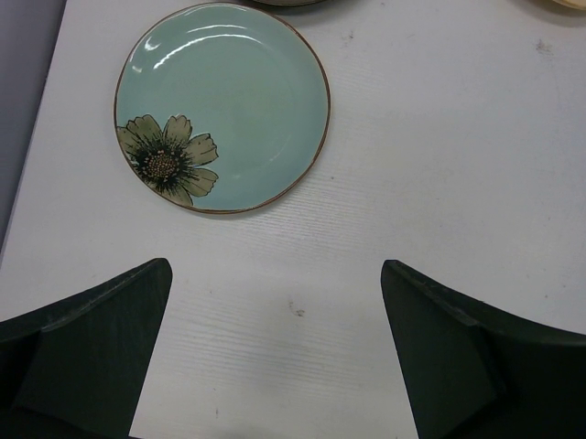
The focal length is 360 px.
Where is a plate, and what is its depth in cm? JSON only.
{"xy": [222, 101], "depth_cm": 33.8}
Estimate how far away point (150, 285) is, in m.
0.129
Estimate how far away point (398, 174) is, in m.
0.337
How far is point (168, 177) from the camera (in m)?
0.324
